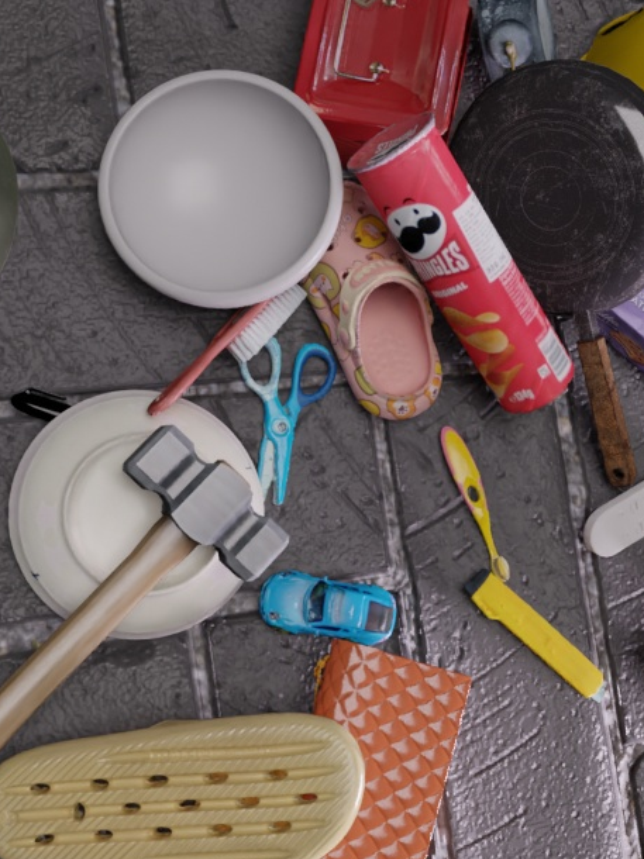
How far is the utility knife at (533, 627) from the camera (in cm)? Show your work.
Edge pixels: (472, 577), (599, 694)
Actual size across the view ≈ 14.1 cm
Size in the image = √((599 - 472)² + (694 - 577)²) = 173 px
Focal length ≈ 1290 px
Distance from the camera = focal length × actual size / size in the image = 1290 × 14.1 / 173 = 105.1 cm
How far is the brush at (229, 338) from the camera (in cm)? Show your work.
Edge pixels: (158, 414), (294, 286)
Actual size across the view ≈ 13.9 cm
Size in the image = √((294 - 158)² + (414 - 286)²) = 187 px
Distance from the camera = focal length × actual size / size in the image = 1290 × 13.9 / 187 = 95.9 cm
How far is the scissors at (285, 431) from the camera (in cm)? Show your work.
Edge pixels: (332, 353), (270, 500)
Actual size across the view ≈ 12.4 cm
Size in the image = √((332 - 270)² + (500 - 353)²) = 160 px
Distance from the camera = focal length × actual size / size in the image = 1290 × 12.4 / 160 = 100.0 cm
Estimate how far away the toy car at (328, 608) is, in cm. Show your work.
Edge pixels: (259, 596), (396, 621)
Actual size across the view ≈ 10.6 cm
Size in the image = √((396 - 259)² + (621 - 596)²) = 139 px
Distance from the camera = focal length × actual size / size in the image = 1290 × 10.6 / 139 = 98.4 cm
